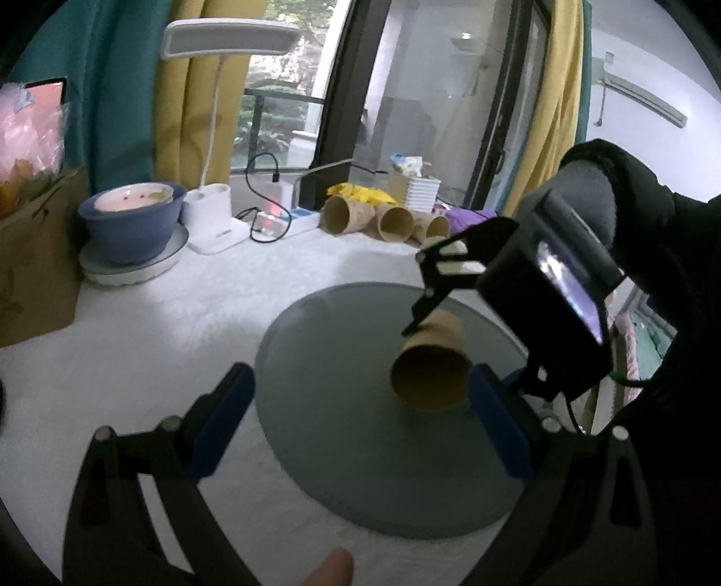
> What's the range from the camera to the spot at pixel <236, 92>? In meters, please.
0.308 m.
> Which of the spot at pixel <392, 322> and the spot at pixel <358, 372> is at the greater distance from the camera?
The spot at pixel <392, 322>.
> how far away is the spot at pixel <429, 423> from the camera in this shot
In meters, please.
0.209 m.
> In terms of distance from the camera, does the spot at pixel <173, 386> exceed the spot at pixel <533, 427>? Yes or no?
Yes.
> What is the distance between the camera and the spot at pixel <291, 359>? In meters, please.
0.237 m.
> How distant is the spot at pixel <429, 423> from the spot at pixel <533, 427>? In meters, please.
0.158 m.
> Tell me the distance between the spot at pixel <236, 92> and the spot at pixel <358, 372>. In meters, please.
0.423 m.
